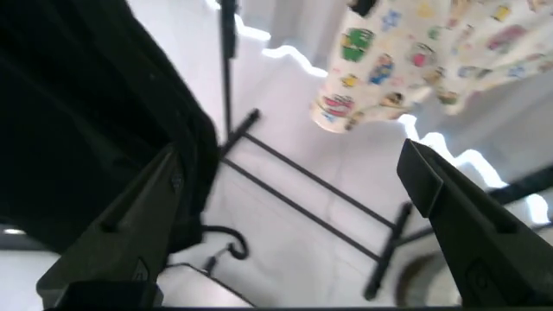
### Find the distance between the point at 505,31 and the camera. Use inches.
approx. 16.7 inches

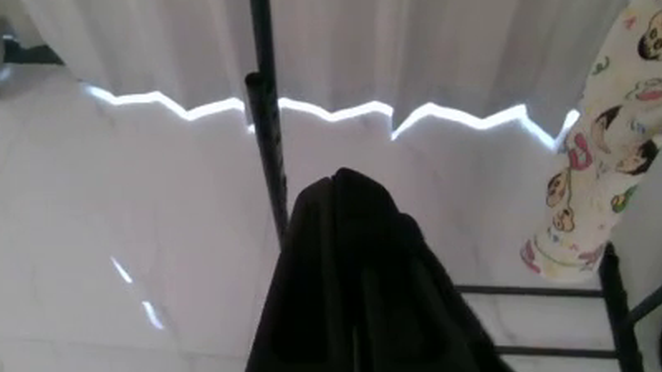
### Find the distance between the point at 191,334 and the camera. Use inches.
approx. 46.4 inches

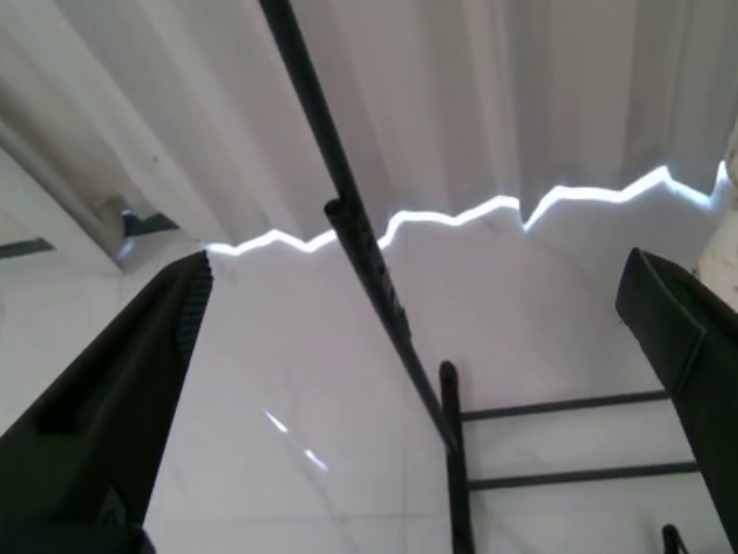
### Find the distance between the point at 526,425 and the camera. Use inches.
approx. 42.4 inches

